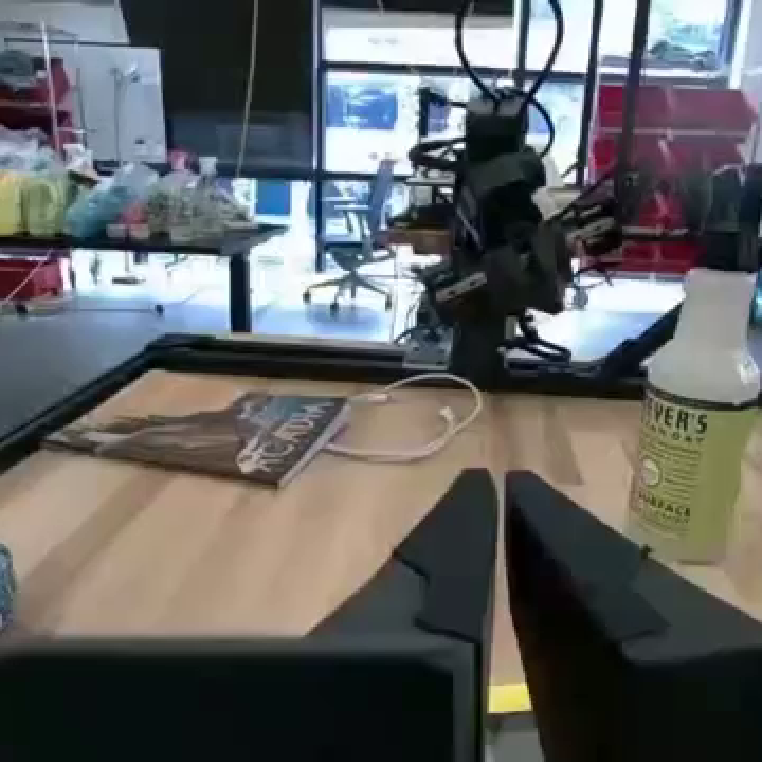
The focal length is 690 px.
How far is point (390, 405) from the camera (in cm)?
70.0
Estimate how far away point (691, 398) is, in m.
0.408
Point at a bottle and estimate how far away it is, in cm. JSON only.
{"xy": [701, 369], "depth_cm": 40.5}
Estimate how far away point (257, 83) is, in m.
4.126
